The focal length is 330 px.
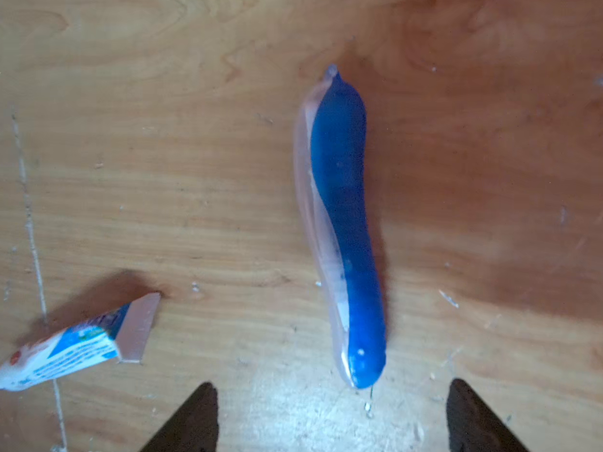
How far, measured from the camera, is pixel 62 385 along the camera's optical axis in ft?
0.62

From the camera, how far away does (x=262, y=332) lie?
14.6 centimetres

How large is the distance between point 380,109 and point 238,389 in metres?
0.13

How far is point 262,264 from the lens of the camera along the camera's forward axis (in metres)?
0.14

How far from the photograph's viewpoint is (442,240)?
11.7 cm

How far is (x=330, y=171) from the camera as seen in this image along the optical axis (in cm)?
11.0

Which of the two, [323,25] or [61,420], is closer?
[323,25]

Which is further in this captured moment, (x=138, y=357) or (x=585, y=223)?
(x=138, y=357)

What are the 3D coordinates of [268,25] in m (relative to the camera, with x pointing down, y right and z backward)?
(-0.074, -0.012, -0.128)

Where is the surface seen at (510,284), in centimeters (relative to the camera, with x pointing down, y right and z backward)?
(1.9, 7.6, -11.0)

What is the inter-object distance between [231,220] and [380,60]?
0.09m

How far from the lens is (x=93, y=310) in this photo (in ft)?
0.58

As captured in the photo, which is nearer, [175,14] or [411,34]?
[411,34]

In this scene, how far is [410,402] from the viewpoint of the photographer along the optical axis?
0.13 m

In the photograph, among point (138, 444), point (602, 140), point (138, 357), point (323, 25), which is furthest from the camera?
point (138, 444)

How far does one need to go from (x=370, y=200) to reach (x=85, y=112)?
0.458 feet

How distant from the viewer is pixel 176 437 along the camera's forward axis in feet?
0.25

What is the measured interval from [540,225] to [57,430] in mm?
254

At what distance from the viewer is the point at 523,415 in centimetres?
11.4

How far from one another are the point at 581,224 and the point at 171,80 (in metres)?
0.17

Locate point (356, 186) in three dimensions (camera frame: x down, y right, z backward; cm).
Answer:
(-1.3, 2.0, -11.4)

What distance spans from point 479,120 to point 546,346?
0.08 m

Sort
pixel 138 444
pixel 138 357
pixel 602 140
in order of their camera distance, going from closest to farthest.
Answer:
pixel 602 140, pixel 138 357, pixel 138 444
